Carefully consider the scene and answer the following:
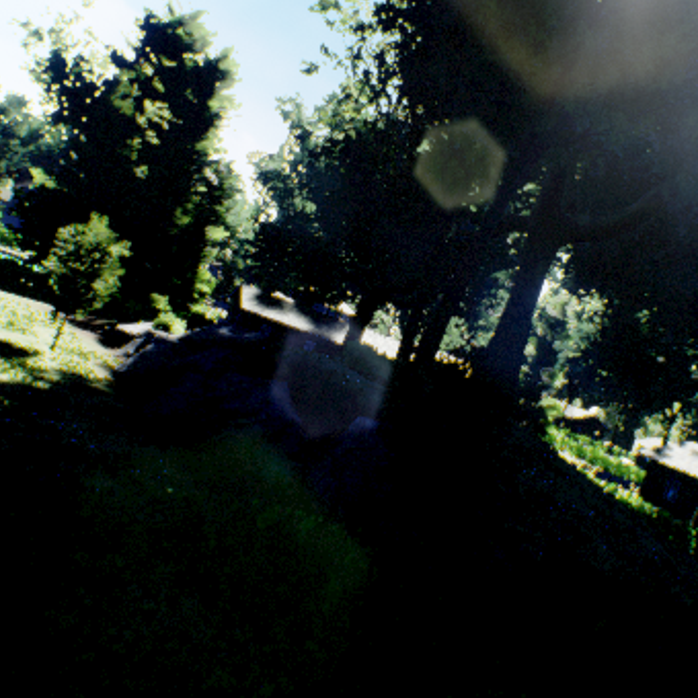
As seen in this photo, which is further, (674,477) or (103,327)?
(674,477)

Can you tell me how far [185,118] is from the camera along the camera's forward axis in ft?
169

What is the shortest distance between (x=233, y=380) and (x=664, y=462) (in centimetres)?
4020

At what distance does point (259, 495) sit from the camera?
676 inches

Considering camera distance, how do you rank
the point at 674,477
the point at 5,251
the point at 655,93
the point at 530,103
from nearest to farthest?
the point at 530,103, the point at 655,93, the point at 674,477, the point at 5,251

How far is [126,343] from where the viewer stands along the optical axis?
30.6 meters

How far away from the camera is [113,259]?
24842 mm

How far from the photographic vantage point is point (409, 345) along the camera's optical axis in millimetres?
34639

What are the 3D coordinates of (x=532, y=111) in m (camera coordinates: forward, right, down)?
(18.68, 5.52, -7.11)

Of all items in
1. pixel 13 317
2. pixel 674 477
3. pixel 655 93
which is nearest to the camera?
pixel 655 93

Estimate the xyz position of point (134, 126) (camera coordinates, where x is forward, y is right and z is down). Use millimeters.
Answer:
(47025, -15451, -16066)

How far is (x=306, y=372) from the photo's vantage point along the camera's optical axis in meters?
22.2

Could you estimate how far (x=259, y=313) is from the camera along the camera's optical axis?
66.7 m

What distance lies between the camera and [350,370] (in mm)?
24301

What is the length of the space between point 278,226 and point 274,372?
152ft

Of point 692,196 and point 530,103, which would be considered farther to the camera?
point 692,196

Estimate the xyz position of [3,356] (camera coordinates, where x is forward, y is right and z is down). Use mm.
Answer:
(21401, -10577, 121)

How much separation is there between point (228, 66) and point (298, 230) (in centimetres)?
1566

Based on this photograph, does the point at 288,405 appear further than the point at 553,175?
No

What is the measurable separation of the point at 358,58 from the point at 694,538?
3259cm

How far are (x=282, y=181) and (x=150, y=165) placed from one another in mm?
14698

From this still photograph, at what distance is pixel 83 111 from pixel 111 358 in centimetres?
2627

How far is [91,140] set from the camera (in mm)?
46681
